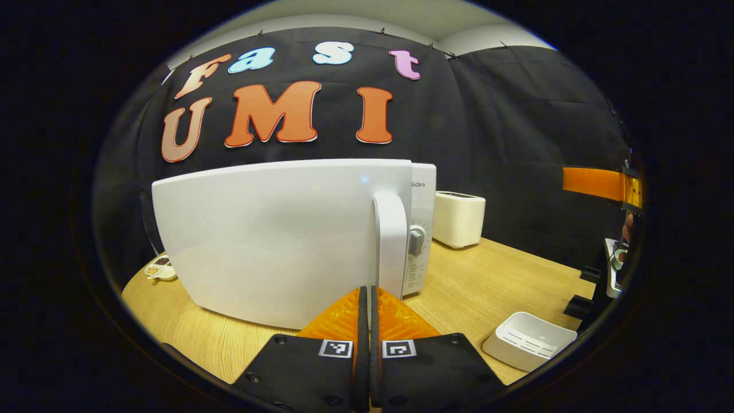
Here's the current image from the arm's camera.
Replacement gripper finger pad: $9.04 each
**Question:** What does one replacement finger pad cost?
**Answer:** $9.04

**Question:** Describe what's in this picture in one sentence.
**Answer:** A gripper with orange fingers points at a closed white microwave on a table, with a cream toaster and a small white bin nearby and colorful letters on a black curtain behind.

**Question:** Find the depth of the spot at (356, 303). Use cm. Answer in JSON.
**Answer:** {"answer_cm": 11.5}

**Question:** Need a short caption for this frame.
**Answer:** Gripper facing a white microwave

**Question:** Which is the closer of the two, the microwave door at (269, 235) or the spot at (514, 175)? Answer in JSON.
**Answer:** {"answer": "microwave door at (269, 235)"}

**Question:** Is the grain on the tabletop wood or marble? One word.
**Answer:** Wood

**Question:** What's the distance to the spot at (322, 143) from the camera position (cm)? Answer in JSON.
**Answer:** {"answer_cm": 62.3}

